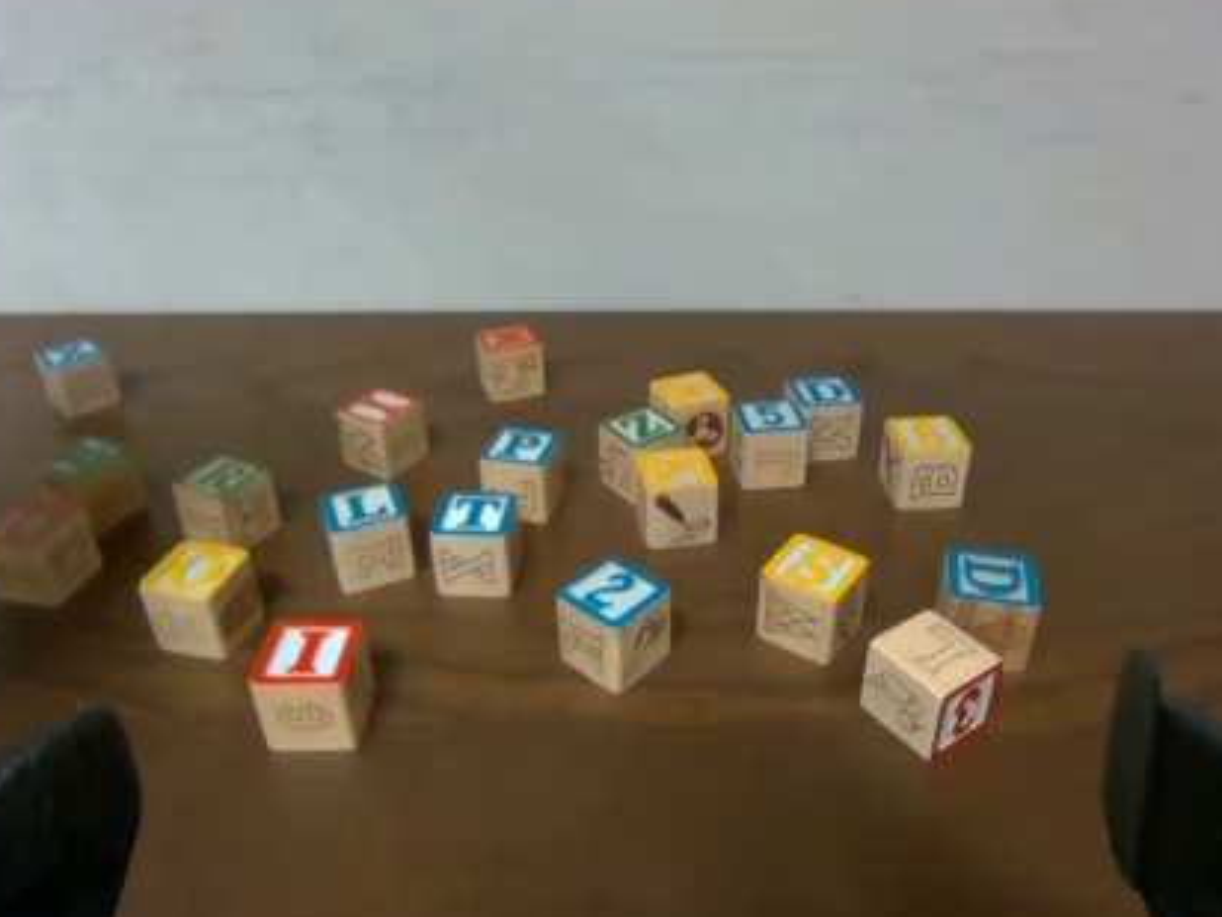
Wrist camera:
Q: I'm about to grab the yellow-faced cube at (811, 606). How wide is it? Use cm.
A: The yellow-faced cube at (811, 606): about 4 centimetres.
